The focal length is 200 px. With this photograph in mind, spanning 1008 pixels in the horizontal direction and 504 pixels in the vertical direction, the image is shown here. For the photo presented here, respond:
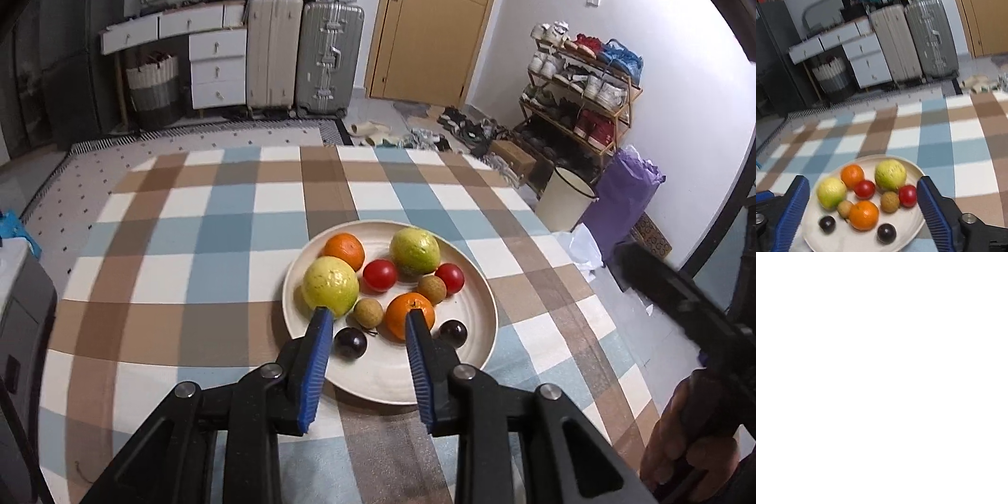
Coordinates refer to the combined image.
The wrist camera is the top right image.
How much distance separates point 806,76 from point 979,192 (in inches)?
90.71

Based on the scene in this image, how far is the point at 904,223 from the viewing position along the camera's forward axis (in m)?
0.239

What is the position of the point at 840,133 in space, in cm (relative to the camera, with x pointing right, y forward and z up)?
(-11.1, 51.9, -2.1)

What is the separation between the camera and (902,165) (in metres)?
0.316

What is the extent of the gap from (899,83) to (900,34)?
18.74 inches

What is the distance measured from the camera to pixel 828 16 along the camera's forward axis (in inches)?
78.30

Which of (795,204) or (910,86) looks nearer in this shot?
(795,204)

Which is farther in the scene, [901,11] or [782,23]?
[782,23]

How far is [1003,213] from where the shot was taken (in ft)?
0.662

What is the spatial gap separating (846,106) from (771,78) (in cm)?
104.3

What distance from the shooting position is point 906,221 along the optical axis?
0.793 ft

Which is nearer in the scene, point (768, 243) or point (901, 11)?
point (768, 243)

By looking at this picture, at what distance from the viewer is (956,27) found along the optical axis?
73.20 inches

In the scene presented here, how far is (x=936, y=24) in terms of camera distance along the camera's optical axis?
1.456 meters

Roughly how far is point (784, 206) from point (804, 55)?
2.045m

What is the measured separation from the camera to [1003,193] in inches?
8.91

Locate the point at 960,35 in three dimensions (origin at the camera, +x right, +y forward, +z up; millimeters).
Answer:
(877, 1896, 987)

